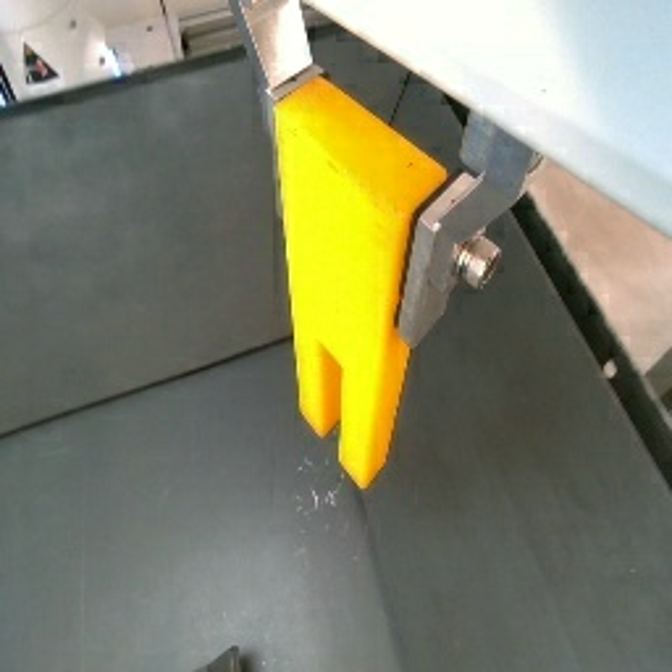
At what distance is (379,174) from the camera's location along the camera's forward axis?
0.116 metres

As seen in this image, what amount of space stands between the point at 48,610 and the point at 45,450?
4.54 inches

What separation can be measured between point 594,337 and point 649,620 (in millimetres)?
125

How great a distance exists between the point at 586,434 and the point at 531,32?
0.239m

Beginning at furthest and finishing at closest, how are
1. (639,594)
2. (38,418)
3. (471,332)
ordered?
1. (38,418)
2. (471,332)
3. (639,594)

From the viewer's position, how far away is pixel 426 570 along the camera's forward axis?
1.014ft

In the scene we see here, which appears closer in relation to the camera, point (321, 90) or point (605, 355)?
point (321, 90)

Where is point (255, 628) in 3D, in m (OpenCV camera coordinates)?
(-0.059, 0.177, 0.333)

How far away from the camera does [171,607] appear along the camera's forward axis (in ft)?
1.123

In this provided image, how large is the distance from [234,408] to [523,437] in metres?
0.265

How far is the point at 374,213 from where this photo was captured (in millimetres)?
115

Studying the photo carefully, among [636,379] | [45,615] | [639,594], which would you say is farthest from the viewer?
[45,615]

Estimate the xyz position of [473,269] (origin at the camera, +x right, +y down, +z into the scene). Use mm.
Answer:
(37, -13, 105)

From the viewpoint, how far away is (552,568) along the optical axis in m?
0.252

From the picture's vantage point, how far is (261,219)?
40.9 centimetres

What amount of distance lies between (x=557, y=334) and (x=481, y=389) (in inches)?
2.30

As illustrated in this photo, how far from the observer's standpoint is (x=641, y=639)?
22.0 cm

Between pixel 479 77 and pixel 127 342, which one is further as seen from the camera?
pixel 127 342

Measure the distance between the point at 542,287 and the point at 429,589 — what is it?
0.184 m

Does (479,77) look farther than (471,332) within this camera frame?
No

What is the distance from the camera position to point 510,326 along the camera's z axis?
0.961 feet

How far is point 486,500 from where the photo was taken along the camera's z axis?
28.6 centimetres

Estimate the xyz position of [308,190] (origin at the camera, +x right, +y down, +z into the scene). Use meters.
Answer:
(-0.006, -0.036, 0.134)
